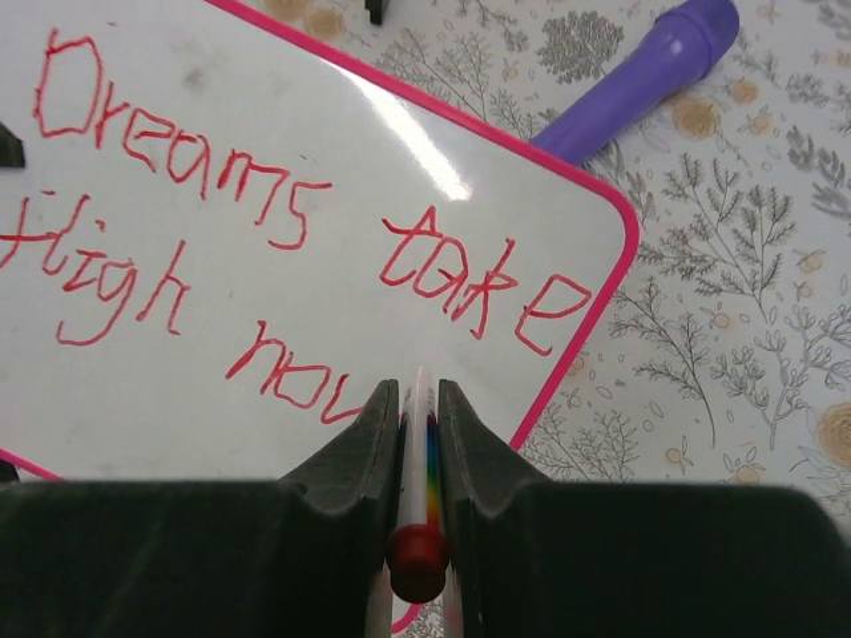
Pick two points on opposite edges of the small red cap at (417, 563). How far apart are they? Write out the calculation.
Real size ≈ 1.1 cm
Opposite edges: (417, 525), (417, 602)
Size in pixels = 602 - 525 = 77 px
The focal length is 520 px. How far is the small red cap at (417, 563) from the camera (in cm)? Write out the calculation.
Distance from the camera = focal length * real size / size in pixels = 520 * 1.1 / 77 = 7.4 cm
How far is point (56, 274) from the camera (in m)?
0.260
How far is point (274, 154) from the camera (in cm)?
23.0
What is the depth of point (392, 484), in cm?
9.7
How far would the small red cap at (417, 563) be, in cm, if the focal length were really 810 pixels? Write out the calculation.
Distance from the camera = focal length * real size / size in pixels = 810 * 1.1 / 77 = 11.6 cm
